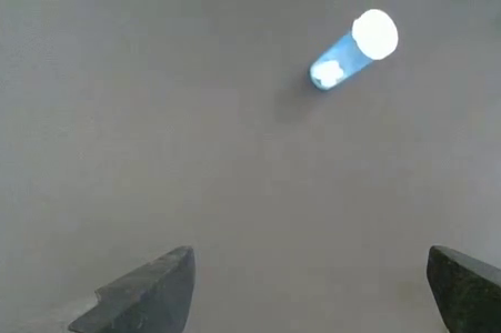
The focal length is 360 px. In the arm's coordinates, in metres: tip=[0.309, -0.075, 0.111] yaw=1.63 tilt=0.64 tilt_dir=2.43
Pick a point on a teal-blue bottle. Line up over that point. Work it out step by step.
Teal-blue bottle: pixel (349, 50)
Going straight down, the gripper lands at: (201, 252)
Error right in the image ≈ 0.073 m
Error up in the image ≈ 0.121 m
Image right, in the arm's axes = (cos(yaw), sin(yaw)) = (cos(1.63), sin(1.63)) = (-0.059, 0.998)
Image up, in the arm's axes = (-sin(yaw), cos(yaw)) = (-0.998, -0.059)
Move = error right * image right + error up * image up = 0.073 * (-0.059, 0.998) + 0.121 * (-0.998, -0.059) = (-0.125, 0.066) m
Target = tip + move = (0.309, -0.075) + (-0.125, 0.066) = (0.184, -0.009) m
Distance to move = sqrt((-0.125)^2 + 0.066^2) = 0.141 m
Lined up before the move (within 0.02 m)? 0.141 >= 0.02, so no
